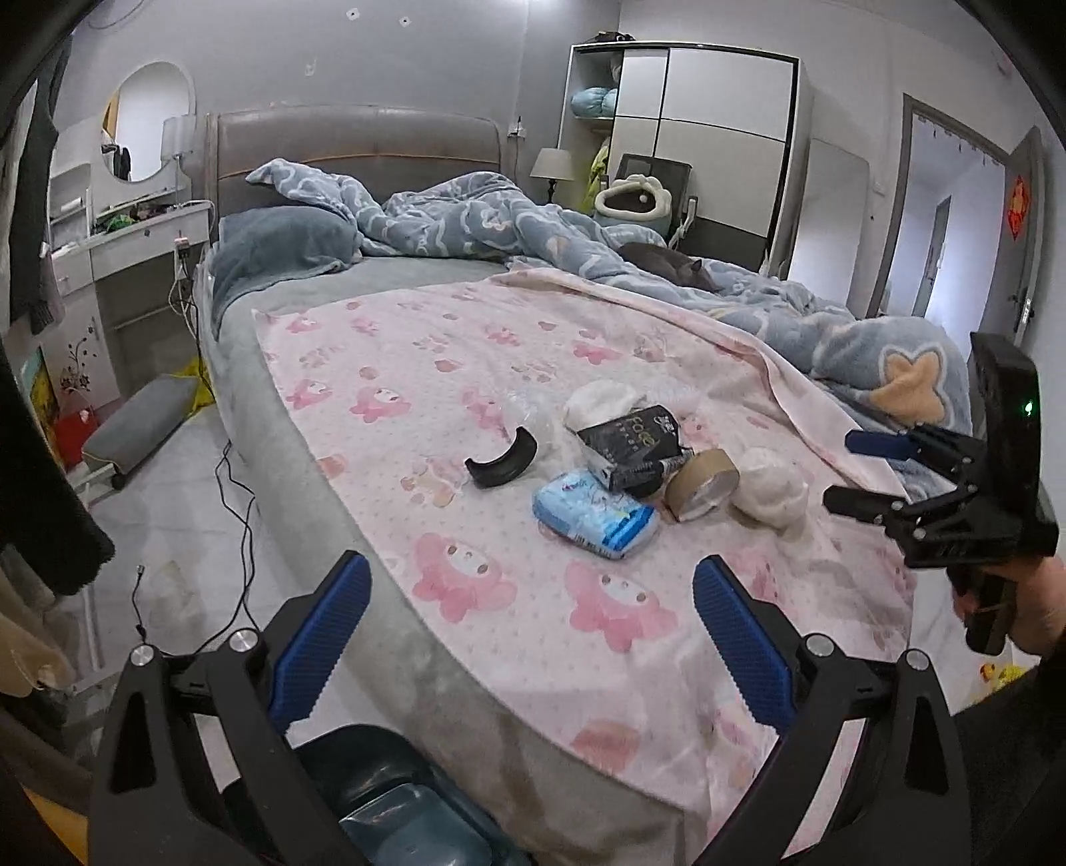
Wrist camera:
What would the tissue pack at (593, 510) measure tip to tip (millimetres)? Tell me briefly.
A ruler laid along the tissue pack at (593, 510) would read about 76 mm.
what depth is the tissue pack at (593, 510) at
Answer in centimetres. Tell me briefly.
Seen from the camera, the tissue pack at (593, 510) lies at a depth of 25.0 cm.
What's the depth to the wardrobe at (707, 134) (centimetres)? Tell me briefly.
The wardrobe at (707, 134) appears at a camera distance of 161.2 cm.
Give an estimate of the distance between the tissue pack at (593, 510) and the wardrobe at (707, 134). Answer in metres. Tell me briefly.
The estimated distance from the wardrobe at (707, 134) to the tissue pack at (593, 510) is 2.384 m.
